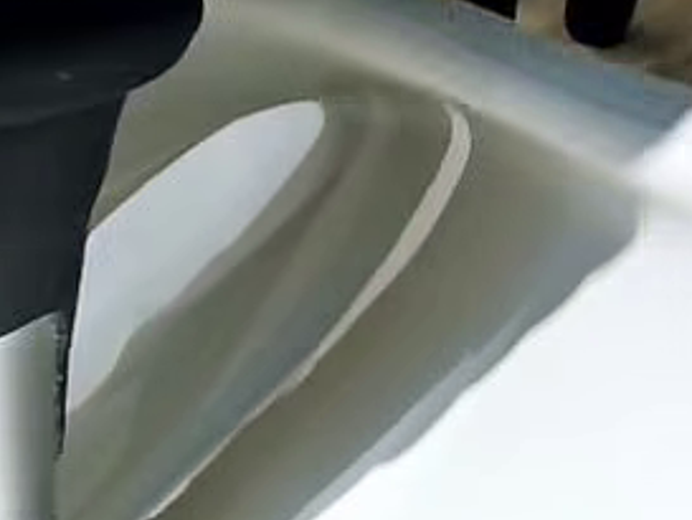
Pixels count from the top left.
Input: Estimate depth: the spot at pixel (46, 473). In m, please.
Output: 0.084 metres
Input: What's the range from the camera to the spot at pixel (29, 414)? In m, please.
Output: 0.077 metres
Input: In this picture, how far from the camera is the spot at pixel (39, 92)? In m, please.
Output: 0.057 metres
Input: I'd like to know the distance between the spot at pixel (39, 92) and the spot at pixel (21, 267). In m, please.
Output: 0.016 metres
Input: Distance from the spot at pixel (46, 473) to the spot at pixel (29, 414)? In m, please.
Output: 0.010 metres
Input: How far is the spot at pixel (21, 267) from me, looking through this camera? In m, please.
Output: 0.067 metres
